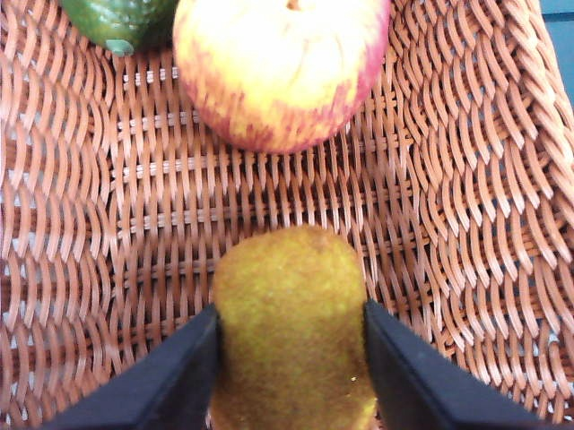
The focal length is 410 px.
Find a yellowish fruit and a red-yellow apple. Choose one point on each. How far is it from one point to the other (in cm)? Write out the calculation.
Yellowish fruit: pixel (291, 331), depth ≈ 10.9 cm
Red-yellow apple: pixel (282, 63), depth ≈ 11.5 cm
Offset in the image plane ≈ 7.4 cm
Depth offset = 11.5 − 10.9 = 0.6 cm
Distance = √(offset in the image plane² + depth offset²) = √(7.4² + 0.6²) = 7.4 cm
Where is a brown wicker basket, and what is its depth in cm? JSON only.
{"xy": [466, 179], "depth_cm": 15.6}
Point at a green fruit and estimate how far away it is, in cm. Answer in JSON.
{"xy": [121, 17], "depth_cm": 14.5}
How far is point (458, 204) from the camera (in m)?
0.158
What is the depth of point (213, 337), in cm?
10.8
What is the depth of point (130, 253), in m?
0.161
